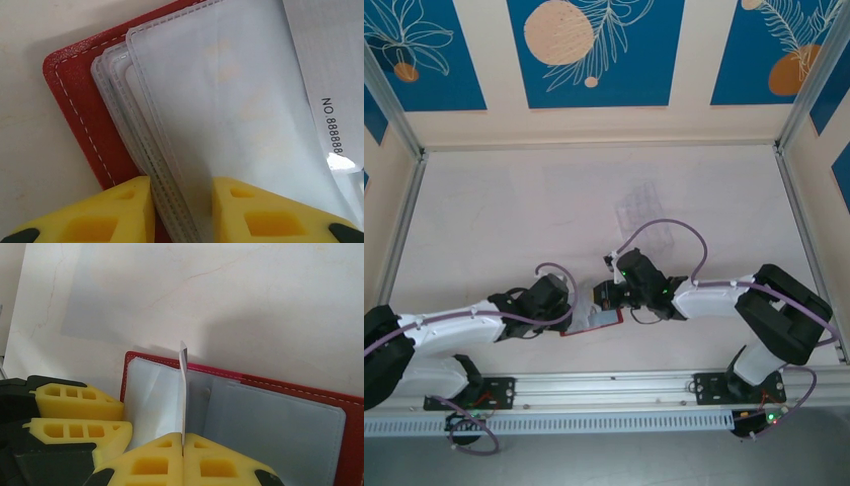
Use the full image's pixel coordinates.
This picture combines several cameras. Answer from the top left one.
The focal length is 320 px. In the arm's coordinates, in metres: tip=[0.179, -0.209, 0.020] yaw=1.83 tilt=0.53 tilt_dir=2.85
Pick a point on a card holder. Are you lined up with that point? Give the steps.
Card holder: pixel (77, 100)
Going straight down, the gripper lands at: (183, 193)
Offset right in the picture ≈ -0.030 m
Offset up in the picture ≈ 0.028 m
Picture right, in the arm's axes = (cos(yaw), sin(yaw)) = (cos(1.83), sin(1.83)) = (-0.256, 0.967)
Picture up, in the arm's axes = (-sin(yaw), cos(yaw)) = (-0.967, -0.256)
Move = offset right * picture right + offset up * picture up = -0.030 * (-0.256, 0.967) + 0.028 * (-0.967, -0.256) = (-0.019, -0.036) m
Goal = tip + move = (0.179, -0.209) + (-0.019, -0.036) = (0.160, -0.245) m
Distance to move = sqrt((-0.019)^2 + (-0.036)^2) = 0.041 m
Lined up (within 0.02 m)? 0.041 >= 0.02, so no
